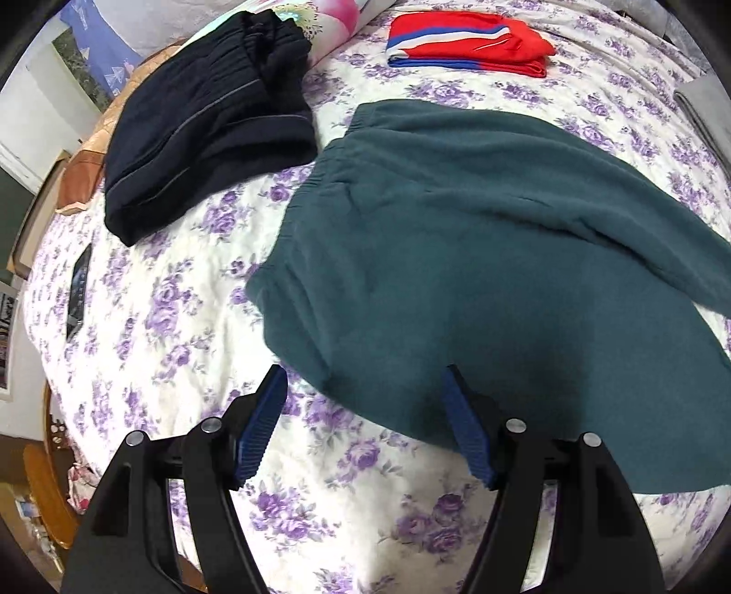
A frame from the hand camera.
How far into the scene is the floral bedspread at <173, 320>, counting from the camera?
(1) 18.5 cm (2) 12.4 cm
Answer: 1
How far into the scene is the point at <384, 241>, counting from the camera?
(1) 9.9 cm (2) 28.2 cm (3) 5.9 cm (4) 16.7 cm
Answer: 4
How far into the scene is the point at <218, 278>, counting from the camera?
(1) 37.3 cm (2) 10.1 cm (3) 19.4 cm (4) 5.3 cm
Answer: 3
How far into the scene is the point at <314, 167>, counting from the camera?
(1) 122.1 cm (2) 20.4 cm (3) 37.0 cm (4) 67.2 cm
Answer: 2
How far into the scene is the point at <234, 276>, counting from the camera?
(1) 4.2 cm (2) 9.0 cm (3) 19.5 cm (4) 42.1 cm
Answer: 3
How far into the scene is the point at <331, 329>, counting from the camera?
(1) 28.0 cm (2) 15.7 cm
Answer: 2
